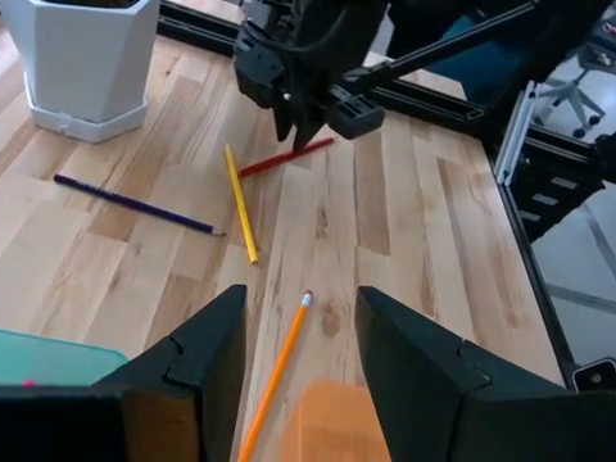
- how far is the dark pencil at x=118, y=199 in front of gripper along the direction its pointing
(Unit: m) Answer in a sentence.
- Looking down the gripper's axis, the fingertips are behind the dark pencil at x=118, y=199 by 0.30 meters.
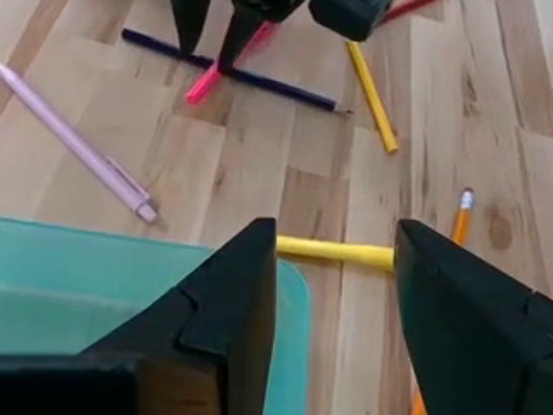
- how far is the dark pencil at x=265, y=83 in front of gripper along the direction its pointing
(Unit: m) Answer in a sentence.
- Looking down the gripper's axis, the fingertips are behind the dark pencil at x=265, y=83 by 0.30 meters.
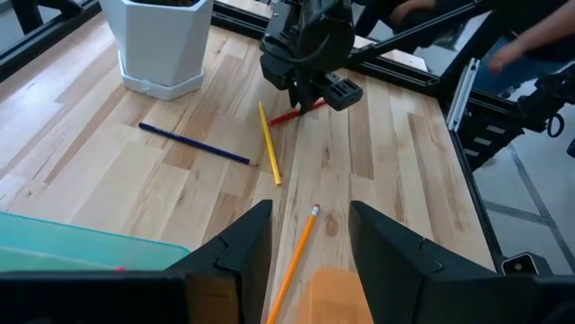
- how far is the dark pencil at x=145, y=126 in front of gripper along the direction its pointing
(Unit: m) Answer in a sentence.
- Looking down the gripper's axis, the fingertips are behind the dark pencil at x=145, y=126 by 0.30 meters.
